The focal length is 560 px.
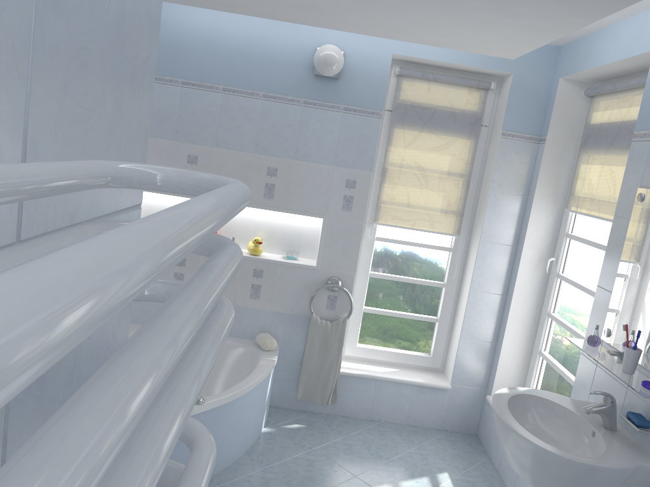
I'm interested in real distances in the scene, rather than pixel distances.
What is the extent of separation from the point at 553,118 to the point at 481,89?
0.50 metres

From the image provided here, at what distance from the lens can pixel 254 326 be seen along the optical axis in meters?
3.73

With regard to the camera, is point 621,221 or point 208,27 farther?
point 208,27

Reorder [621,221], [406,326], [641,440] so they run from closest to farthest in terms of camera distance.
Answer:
[641,440] → [621,221] → [406,326]

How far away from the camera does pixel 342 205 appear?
3607mm

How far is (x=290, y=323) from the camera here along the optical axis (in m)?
3.73

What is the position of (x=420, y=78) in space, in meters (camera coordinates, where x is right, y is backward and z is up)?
(0.62, -3.65, 1.07)

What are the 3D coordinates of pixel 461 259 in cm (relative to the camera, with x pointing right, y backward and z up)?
(94, -387, -11)

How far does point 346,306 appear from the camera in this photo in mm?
3720

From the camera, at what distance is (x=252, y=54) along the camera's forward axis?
345 centimetres

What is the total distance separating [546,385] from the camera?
3.43 meters

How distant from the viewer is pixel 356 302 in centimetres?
391

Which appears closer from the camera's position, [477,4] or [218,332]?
[218,332]

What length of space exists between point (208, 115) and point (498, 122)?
1847 mm

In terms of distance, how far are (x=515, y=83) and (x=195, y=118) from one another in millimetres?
2002

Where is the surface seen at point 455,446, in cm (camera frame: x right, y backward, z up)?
(85, -367, -133)

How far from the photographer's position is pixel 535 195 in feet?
11.5

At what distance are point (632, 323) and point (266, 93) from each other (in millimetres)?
2368

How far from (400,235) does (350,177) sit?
0.58m

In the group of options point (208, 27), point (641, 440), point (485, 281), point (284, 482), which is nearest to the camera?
point (641, 440)

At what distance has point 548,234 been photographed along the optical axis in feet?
11.7

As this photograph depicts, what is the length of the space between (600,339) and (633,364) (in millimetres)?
324

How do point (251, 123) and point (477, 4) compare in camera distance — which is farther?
point (251, 123)
